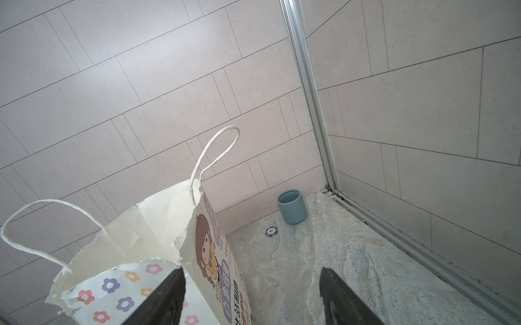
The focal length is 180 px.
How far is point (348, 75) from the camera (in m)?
0.411
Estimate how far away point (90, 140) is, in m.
0.524
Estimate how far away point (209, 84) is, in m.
0.532
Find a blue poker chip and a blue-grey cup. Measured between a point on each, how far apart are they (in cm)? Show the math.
Blue poker chip: at (272, 230), depth ~ 55.4 cm
Blue-grey cup: at (295, 212), depth ~ 52.3 cm
Gap across the image ~ 8.6 cm
Depth gap = 55.4 - 52.3 = 3.1 cm
Straight-line distance = sqrt(gap across the image**2 + depth gap**2) = sqrt(8.6**2 + 3.1**2) = 9.1 cm
